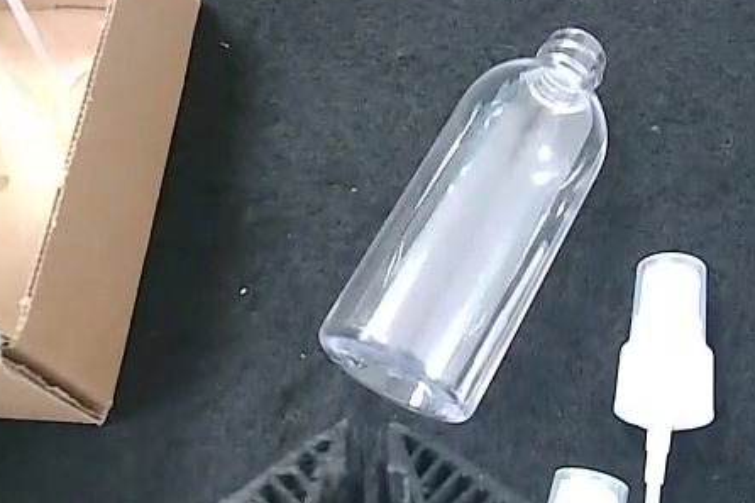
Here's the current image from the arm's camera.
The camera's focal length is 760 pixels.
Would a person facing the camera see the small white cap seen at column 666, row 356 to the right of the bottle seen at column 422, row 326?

no

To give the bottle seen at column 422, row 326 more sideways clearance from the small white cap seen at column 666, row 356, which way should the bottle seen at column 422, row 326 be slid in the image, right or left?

left

